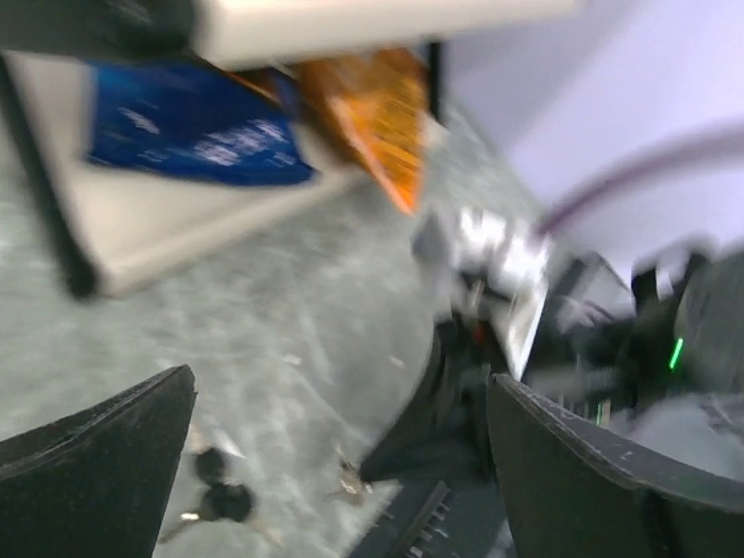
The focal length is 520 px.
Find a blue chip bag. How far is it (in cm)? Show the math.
Pixel: (177, 118)
Edges: (94, 108), (292, 135)
Apparent size = √((292 - 94)² + (135 - 108)²) = 200 px
Actual size ≈ 14.1 cm
Distance = focal length · actual size / apparent size = 520 · 14.1 / 200 = 36.7 cm
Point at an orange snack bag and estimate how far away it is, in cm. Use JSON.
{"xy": [368, 100], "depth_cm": 49.6}
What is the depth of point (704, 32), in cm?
59.7
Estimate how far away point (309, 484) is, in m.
0.377
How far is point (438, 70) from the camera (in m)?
0.613
